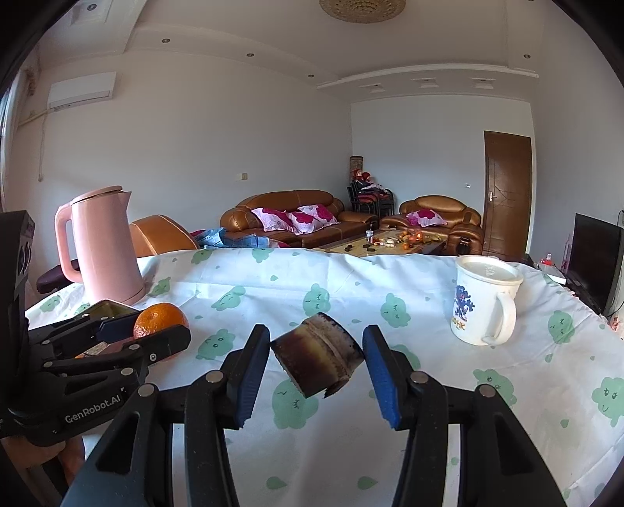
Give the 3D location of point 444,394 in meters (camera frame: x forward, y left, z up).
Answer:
(0.063, -0.043, -0.042)

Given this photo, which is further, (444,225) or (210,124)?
(444,225)

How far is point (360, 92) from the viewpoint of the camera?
3.493 meters

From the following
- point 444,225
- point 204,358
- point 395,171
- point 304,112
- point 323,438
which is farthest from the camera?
point 395,171

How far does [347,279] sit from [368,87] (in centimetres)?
442.0

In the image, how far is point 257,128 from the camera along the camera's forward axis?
9.070 ft

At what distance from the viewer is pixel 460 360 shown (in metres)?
0.225

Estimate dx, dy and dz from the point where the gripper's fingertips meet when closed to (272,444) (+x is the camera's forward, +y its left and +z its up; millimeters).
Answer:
(20, 34, -102)

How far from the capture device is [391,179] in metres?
4.085

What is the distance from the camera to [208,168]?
7.923 ft

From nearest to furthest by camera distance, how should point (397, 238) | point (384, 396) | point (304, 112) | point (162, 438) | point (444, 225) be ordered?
point (162, 438) → point (384, 396) → point (397, 238) → point (444, 225) → point (304, 112)

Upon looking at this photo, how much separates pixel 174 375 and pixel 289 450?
0.154m

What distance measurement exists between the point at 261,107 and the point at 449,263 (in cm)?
338.2

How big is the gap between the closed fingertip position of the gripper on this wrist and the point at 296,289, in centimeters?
26.7

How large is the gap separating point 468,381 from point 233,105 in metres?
3.336

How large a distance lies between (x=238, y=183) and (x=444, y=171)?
3.292 metres

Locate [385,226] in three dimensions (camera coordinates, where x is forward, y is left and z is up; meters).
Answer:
(3.384, -1.043, 0.629)

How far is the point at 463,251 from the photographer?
2.677 meters

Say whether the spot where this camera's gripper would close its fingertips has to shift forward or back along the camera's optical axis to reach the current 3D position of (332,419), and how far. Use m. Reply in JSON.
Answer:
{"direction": "forward", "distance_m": 0.045}

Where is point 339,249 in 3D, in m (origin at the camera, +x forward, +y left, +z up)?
(1.847, -0.190, 0.150)

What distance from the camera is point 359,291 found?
0.371 meters

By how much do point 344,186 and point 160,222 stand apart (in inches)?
145.28

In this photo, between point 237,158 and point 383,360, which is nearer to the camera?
point 383,360

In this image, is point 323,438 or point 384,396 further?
point 323,438

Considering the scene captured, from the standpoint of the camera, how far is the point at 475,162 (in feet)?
9.952

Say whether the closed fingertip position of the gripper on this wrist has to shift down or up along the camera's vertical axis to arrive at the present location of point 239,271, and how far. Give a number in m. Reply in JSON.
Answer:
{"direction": "up", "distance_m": 0.031}

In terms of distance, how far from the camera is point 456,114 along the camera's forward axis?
293.0cm
